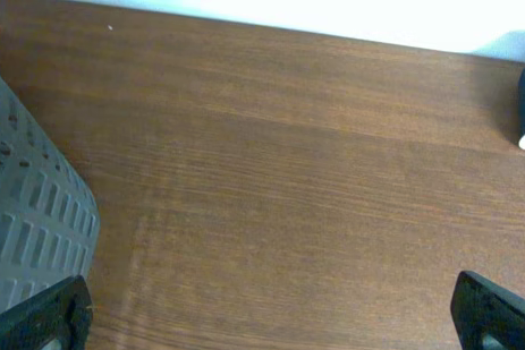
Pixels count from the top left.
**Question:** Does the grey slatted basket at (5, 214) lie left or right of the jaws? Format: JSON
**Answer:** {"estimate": "left"}

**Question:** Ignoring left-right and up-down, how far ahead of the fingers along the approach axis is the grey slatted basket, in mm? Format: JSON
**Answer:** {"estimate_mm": 114}

